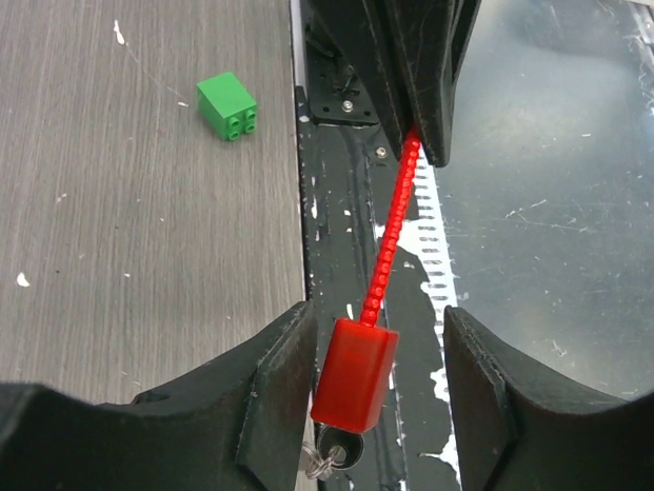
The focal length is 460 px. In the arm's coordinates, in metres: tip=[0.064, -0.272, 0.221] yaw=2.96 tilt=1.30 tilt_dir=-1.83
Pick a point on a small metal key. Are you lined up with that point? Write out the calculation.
Small metal key: at (334, 455)
Spot straight below the gripper: (375, 310)
Gap right in the image ≈ -0.010 m
Gap up in the image ≈ -0.045 m
Image right, in the arm's axes = (cos(yaw), sin(yaw)) = (cos(2.96), sin(2.96)) = (-0.984, 0.181)
Image up, in the arm's axes = (-sin(yaw), cos(yaw)) = (-0.181, -0.984)
Move = gap right · image right + gap up · image up = -0.010 · (-0.984, 0.181) + (-0.045) · (-0.181, -0.984) = (0.018, 0.042) m
Goal = tip + move = (0.064, -0.272) + (0.018, 0.042) = (0.082, -0.230) m
Distance to move = √(0.018² + 0.042²) = 0.046 m
Lined up (within 0.02 m)? 0.046 ≥ 0.02, so no
